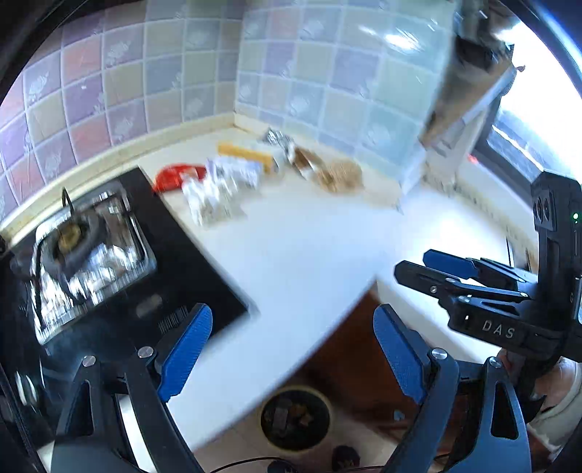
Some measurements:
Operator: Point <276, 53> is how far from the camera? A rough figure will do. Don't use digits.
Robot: Thirty-eight centimetres
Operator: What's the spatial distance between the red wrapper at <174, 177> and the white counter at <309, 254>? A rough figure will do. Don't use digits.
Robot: Twenty-eight centimetres
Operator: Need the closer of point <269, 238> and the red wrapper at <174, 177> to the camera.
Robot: Point <269, 238>
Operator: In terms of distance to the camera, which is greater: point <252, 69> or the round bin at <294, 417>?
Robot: The round bin at <294, 417>
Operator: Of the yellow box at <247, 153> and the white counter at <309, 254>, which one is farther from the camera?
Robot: The yellow box
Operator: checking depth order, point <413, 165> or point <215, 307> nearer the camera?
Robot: Point <215, 307>
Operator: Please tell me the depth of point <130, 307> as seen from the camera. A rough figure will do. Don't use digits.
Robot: Twenty centimetres
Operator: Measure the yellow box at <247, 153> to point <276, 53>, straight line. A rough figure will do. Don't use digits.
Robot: Twenty-eight centimetres
